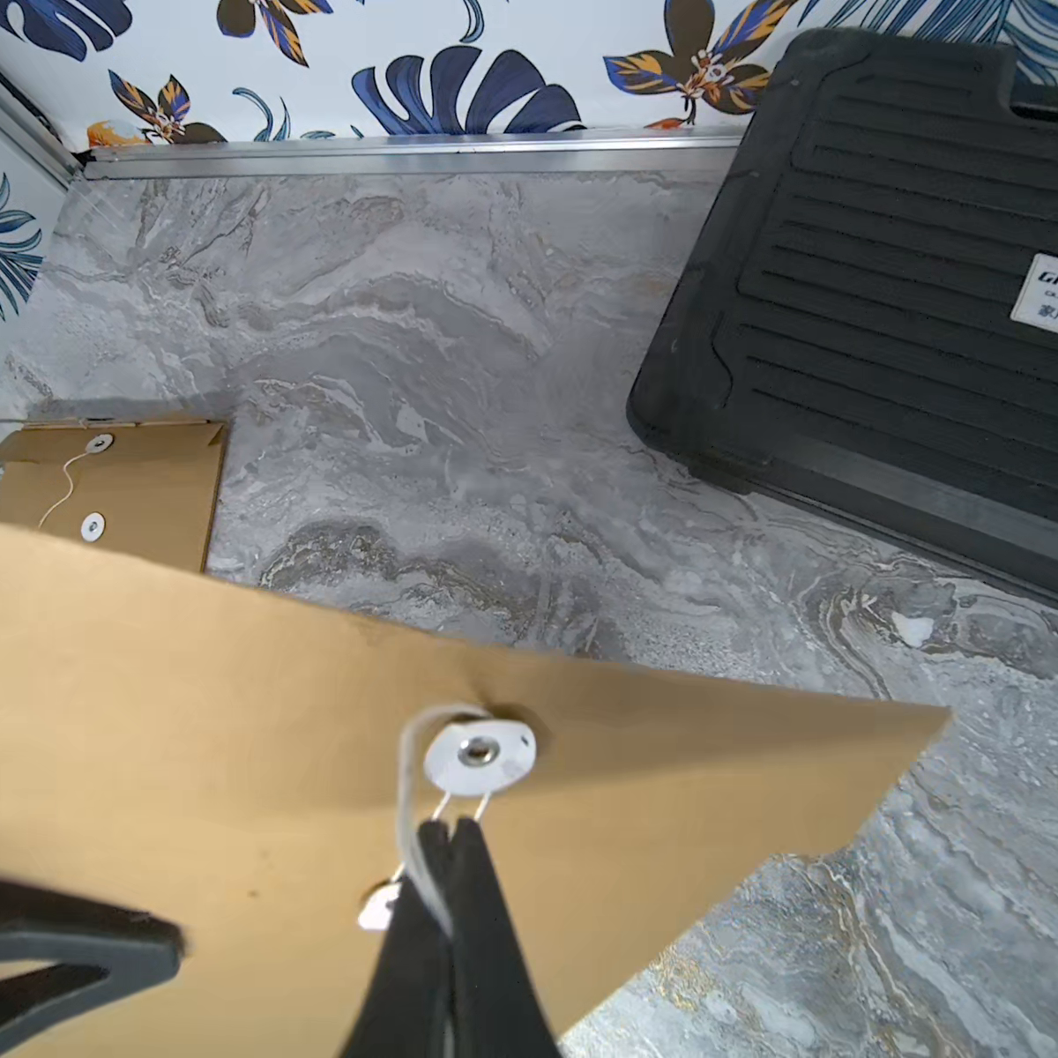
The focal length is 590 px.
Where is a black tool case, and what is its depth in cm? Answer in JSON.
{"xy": [846, 380], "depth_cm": 33.6}
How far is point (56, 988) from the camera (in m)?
0.148
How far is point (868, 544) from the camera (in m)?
0.381
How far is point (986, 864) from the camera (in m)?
0.328
